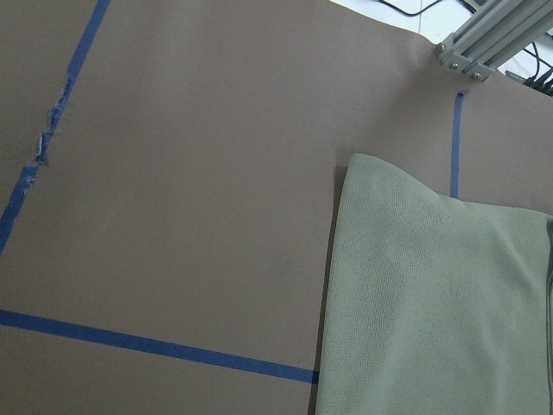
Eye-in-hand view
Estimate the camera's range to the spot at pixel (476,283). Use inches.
Approx. 16.3 inches
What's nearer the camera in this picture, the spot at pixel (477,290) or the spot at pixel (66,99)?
The spot at pixel (66,99)
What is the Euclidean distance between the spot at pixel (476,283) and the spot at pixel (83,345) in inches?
Approx. 14.5 inches
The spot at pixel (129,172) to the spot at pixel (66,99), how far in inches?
Approx. 3.2 inches
